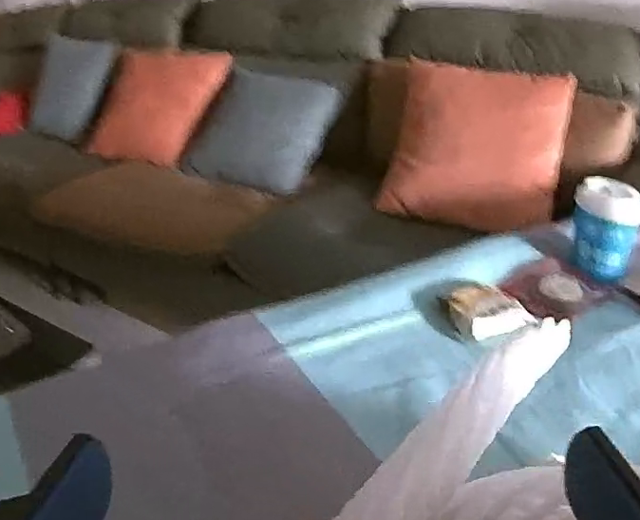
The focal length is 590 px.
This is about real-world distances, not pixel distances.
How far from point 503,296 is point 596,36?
4.109 feet

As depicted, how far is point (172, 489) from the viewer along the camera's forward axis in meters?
0.248

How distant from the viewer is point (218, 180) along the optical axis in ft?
5.073

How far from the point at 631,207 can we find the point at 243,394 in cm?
32.3

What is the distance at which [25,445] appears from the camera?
25.8 cm

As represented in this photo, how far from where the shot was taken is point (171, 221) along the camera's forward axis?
1.326 meters

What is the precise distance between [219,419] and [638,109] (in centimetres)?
142.6

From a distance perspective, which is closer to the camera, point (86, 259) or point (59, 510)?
point (59, 510)

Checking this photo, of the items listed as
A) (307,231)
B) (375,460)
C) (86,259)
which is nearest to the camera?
(375,460)

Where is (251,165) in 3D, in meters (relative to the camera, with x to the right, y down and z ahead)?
(-0.182, -0.249, 1.525)

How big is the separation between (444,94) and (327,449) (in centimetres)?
119.2

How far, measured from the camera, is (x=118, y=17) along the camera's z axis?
2.003 m

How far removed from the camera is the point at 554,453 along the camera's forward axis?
27.6 centimetres

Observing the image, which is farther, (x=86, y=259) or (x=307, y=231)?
(x=86, y=259)

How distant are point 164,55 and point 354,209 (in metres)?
0.926

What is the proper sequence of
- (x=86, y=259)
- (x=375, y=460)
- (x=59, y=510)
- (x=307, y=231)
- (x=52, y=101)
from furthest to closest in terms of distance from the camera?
(x=52, y=101), (x=86, y=259), (x=307, y=231), (x=375, y=460), (x=59, y=510)

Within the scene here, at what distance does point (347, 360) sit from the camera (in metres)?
0.340

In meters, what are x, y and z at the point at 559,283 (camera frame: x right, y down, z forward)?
(0.184, 0.017, 0.422)

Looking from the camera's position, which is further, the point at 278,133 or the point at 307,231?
the point at 278,133

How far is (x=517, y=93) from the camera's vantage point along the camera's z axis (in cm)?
126.1

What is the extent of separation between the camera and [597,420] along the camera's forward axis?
11.66 inches

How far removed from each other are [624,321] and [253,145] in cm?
127.4

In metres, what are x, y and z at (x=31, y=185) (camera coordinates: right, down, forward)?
(-0.850, -0.222, 1.565)
